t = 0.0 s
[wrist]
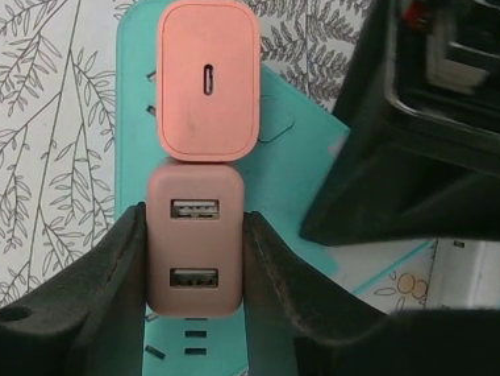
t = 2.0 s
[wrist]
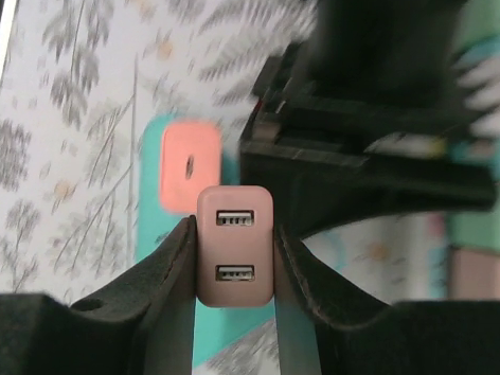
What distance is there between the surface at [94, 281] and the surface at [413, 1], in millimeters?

Around 219 mm

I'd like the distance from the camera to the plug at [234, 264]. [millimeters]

Around 134 mm

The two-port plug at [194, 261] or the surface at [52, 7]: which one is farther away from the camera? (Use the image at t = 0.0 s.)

The surface at [52, 7]

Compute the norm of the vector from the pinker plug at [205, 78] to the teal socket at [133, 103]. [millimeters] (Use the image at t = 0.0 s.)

Around 41 mm

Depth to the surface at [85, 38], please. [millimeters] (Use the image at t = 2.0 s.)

Around 249 mm

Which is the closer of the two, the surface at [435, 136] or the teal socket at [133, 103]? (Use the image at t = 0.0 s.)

The surface at [435, 136]

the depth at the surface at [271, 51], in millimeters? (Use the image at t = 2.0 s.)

Around 281 mm

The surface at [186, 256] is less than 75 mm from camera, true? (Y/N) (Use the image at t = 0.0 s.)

N

